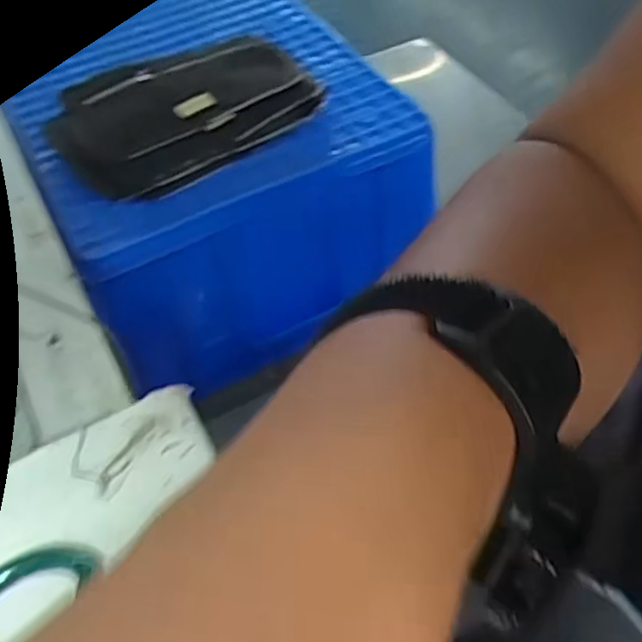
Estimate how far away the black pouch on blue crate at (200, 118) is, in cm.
55.1
